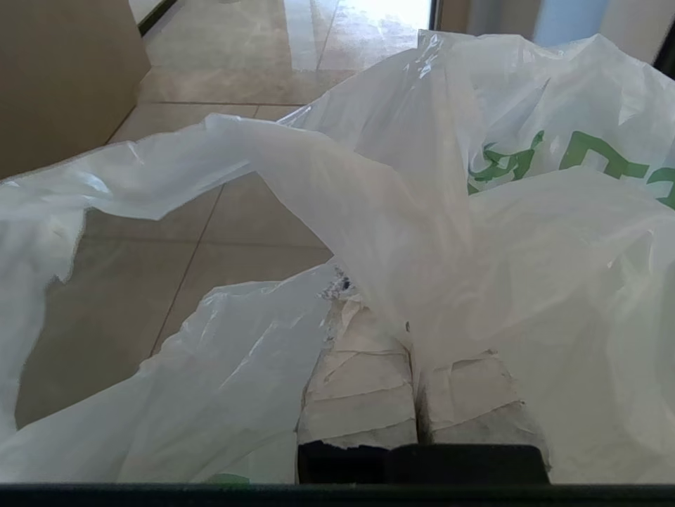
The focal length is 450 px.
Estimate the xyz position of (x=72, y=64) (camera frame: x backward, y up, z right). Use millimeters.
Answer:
(-1212, 495, -693)

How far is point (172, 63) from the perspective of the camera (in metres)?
1.719

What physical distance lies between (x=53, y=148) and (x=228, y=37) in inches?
38.68

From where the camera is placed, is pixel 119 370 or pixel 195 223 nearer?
pixel 119 370

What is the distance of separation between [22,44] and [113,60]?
35.4cm

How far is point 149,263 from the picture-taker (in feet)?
3.376

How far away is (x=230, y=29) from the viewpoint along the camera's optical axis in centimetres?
192.6

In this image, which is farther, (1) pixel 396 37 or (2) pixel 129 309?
(1) pixel 396 37

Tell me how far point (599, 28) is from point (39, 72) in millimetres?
1181

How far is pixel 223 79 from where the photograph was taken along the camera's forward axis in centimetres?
161.6

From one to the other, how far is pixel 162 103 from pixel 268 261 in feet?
2.704

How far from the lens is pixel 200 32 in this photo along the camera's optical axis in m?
1.912

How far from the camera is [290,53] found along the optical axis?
1744mm

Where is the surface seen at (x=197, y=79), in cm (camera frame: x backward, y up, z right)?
(-162.3, 61.6, -49.2)

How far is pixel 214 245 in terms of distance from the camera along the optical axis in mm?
1062

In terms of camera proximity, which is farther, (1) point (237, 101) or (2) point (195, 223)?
(1) point (237, 101)

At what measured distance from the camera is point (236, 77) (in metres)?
1.622
